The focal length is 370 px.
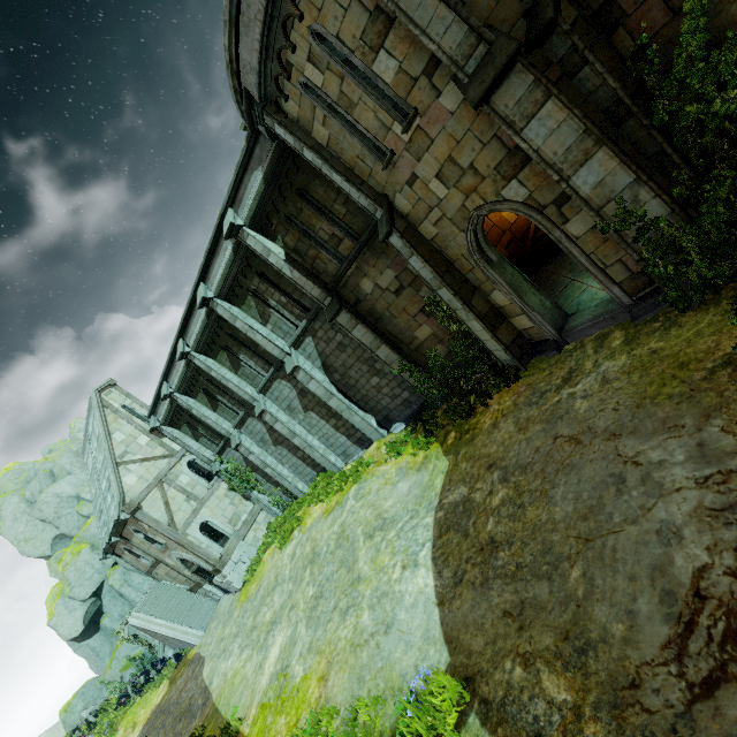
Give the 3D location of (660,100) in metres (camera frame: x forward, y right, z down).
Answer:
(6.01, 4.76, -4.37)

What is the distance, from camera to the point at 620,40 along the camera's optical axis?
5.91m

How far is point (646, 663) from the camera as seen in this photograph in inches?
157

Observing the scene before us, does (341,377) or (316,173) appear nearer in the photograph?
(316,173)

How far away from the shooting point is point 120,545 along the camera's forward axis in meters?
23.1

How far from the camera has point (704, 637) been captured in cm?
375

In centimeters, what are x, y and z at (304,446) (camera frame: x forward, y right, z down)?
(1803, -313, 380)

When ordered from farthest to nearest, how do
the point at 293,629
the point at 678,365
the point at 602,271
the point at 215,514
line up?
the point at 215,514 → the point at 293,629 → the point at 602,271 → the point at 678,365

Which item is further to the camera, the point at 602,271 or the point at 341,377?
the point at 341,377

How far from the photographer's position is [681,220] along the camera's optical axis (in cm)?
616

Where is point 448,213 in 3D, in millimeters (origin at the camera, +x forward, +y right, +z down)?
(8602, 1868, -3615)

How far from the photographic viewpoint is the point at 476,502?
817cm

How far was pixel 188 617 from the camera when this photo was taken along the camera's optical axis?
2217 cm

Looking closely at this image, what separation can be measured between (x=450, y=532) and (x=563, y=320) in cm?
598

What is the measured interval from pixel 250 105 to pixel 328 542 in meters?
13.1

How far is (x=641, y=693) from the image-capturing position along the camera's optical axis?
151 inches

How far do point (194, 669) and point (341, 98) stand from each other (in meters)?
24.3

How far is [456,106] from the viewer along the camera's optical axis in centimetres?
708

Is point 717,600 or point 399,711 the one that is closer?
point 717,600

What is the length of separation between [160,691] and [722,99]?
31.9 m

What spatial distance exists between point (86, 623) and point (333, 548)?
2869 centimetres

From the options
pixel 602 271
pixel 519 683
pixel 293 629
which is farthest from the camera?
pixel 293 629

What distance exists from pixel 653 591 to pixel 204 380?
1867cm
